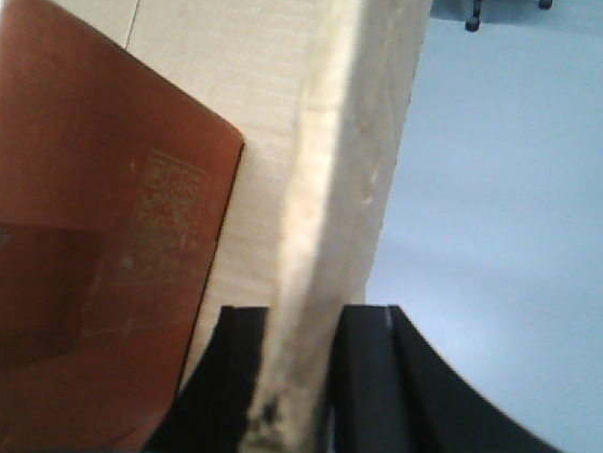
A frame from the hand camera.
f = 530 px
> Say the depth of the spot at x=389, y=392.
8.8cm
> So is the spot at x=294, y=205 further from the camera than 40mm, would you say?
yes
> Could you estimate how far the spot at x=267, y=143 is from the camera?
27.7cm
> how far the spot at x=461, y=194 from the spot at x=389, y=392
104.5cm
